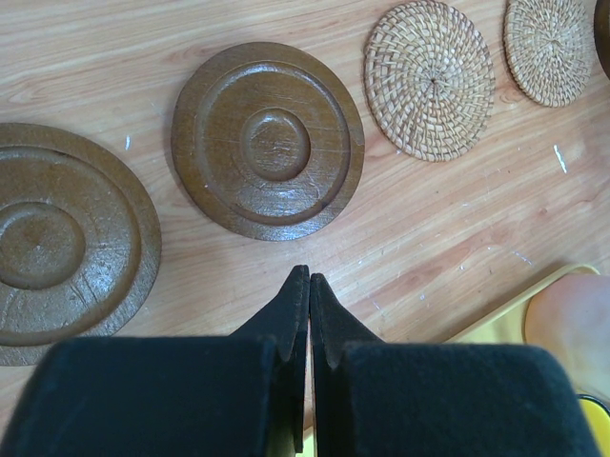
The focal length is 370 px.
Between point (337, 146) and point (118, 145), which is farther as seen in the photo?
point (337, 146)

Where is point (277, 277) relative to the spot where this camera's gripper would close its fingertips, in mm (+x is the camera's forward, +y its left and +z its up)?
(71, 19, -8)

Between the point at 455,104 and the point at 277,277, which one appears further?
the point at 455,104

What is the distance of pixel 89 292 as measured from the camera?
0.584 ft

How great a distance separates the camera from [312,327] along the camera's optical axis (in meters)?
0.089

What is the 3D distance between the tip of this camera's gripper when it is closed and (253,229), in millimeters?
65

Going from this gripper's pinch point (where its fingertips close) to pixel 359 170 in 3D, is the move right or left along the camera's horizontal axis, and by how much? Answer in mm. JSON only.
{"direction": "right", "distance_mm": 30}

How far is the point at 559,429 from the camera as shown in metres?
0.030

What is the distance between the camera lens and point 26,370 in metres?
0.177

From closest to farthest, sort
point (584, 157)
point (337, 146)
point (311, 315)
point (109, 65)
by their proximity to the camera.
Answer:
point (311, 315) → point (109, 65) → point (337, 146) → point (584, 157)

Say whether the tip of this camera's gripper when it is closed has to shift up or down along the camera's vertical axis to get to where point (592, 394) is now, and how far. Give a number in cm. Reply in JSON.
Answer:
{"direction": "down", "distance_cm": 9.1}

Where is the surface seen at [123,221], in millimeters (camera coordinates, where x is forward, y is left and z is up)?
(181, 92, 5)

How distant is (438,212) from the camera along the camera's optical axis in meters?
0.261

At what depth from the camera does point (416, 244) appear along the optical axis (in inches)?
10.06

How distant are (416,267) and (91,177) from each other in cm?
20.1

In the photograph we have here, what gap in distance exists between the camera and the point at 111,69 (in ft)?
0.601

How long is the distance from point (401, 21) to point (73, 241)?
0.229 meters

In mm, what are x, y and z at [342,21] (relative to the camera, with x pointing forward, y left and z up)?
(227, -20, 130)

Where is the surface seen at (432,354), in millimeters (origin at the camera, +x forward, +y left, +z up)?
(34, -11, -11)

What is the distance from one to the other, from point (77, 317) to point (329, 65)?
0.638ft

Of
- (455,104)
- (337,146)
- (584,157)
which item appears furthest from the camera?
(584,157)

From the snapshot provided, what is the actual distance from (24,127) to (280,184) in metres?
0.121

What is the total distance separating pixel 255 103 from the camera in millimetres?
203

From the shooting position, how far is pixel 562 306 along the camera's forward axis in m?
0.265

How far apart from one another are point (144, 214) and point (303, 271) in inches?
3.68

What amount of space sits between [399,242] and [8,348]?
0.716ft

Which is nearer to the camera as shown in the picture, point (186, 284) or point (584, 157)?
point (186, 284)
